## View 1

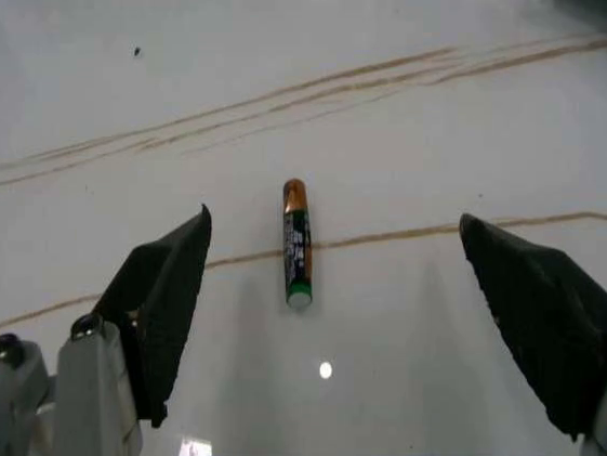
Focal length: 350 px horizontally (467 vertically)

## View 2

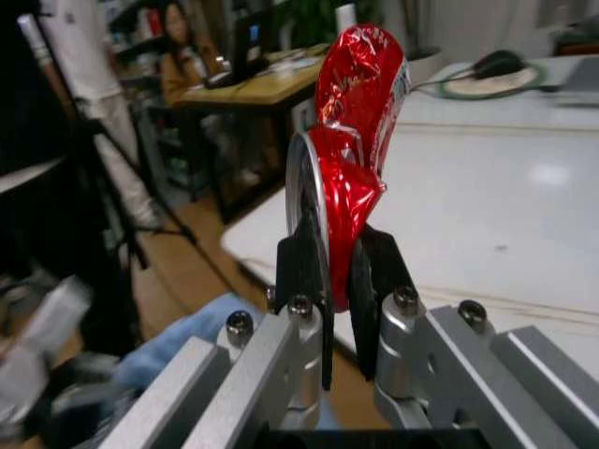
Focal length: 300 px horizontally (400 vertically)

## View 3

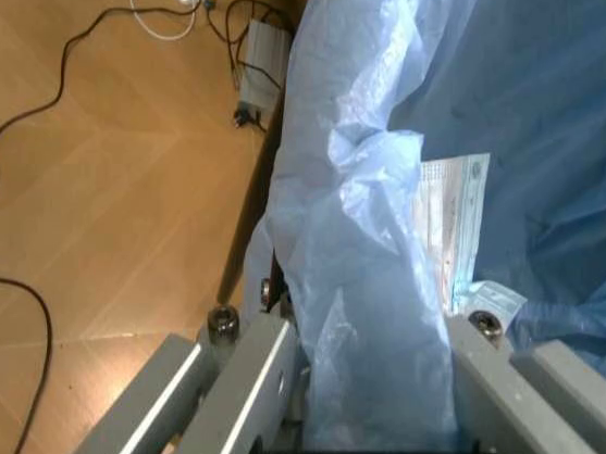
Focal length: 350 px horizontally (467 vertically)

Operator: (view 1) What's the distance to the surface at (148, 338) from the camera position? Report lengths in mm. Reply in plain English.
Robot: About 80 mm.
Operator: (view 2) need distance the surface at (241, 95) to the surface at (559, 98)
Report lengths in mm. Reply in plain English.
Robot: Looks like 1201 mm.
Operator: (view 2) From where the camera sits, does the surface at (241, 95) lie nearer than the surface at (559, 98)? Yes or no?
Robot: No
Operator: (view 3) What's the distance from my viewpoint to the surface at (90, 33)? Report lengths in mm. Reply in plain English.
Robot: Close to 950 mm.
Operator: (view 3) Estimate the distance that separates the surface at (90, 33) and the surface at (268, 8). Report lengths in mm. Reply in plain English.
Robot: About 545 mm.
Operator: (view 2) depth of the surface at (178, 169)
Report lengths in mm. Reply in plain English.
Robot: Roughly 2860 mm from the viewpoint.
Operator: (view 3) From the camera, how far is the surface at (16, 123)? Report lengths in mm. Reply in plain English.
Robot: Close to 814 mm.
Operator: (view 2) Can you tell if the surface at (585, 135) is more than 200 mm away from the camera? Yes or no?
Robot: Yes
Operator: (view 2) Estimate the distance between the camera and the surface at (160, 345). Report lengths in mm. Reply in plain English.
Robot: Around 275 mm.
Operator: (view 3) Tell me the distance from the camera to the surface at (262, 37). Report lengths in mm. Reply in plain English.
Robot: Approximately 1076 mm.
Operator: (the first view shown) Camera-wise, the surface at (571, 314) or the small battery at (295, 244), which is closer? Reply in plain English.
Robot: The closer one is the surface at (571, 314).
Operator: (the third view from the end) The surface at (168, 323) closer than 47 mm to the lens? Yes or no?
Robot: No
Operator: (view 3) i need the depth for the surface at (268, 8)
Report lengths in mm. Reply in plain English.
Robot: The camera is 1184 mm from the surface at (268, 8).
